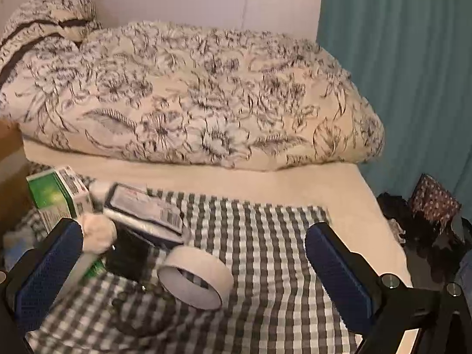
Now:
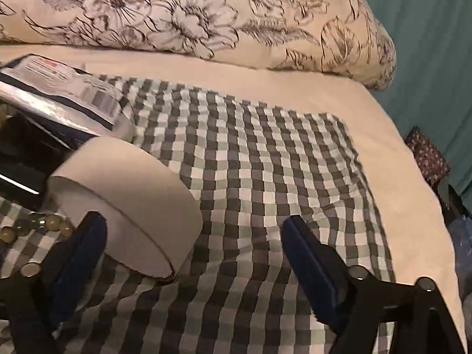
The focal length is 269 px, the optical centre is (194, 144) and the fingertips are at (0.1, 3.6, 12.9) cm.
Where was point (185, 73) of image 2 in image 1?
[214, 183]
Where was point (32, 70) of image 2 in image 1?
[124, 199]
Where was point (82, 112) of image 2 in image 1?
[164, 227]
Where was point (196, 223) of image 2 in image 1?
[231, 282]
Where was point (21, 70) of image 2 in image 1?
[119, 200]
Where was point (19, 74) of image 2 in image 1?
[120, 205]
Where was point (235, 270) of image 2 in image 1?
[250, 303]
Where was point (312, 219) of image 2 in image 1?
[295, 276]
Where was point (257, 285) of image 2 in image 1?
[263, 310]
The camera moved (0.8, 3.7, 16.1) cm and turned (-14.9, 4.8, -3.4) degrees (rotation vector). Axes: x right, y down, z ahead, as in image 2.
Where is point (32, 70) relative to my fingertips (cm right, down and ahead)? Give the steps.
Match in image 1: (124, 199)
Lens distortion: too large to triangulate
Depth ≈ 17.9 cm
Right of the camera ≈ -12.9 cm
Down from the camera ≈ -5.8 cm
From the fingertips = (right, down, depth) − fingertips = (-12.9, -5.8, 17.9) − (0.1, 3.6, 12.9) = (-13.0, -9.4, 5.0) cm
If I closed now, would that point be between the fingertips? no
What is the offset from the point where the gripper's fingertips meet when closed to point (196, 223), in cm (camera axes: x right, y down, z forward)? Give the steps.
Match in image 1: (231, 282)
Lens distortion: too large to triangulate
Depth ≈ 12.5 cm
Right of the camera = (x − centre x) × depth / focal length = (196 − 194) × 12.5 / 269 = 0.1 cm
Down from the camera = (y − centre y) × depth / focal length = (223 − 144) × 12.5 / 269 = 3.7 cm
From the fingertips = (right, down, depth) − fingertips = (0.1, 3.7, 12.5) − (0.1, 3.6, 12.9) = (0.0, 0.1, -0.4) cm
If I closed now, would that point be between the fingertips? yes
